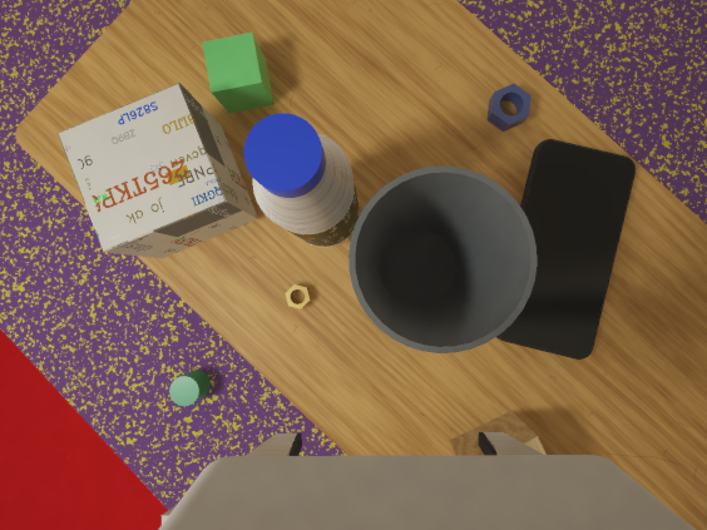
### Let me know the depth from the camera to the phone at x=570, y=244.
~28.7 centimetres.

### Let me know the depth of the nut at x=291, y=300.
~29.6 centimetres.

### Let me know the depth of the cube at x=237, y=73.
~27.7 centimetres.

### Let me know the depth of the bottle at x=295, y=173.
~15.8 centimetres.

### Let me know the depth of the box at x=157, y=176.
~24.2 centimetres.

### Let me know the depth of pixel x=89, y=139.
~24.5 centimetres.

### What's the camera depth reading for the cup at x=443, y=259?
~29.5 centimetres.

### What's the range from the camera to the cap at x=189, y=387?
~28.6 centimetres.

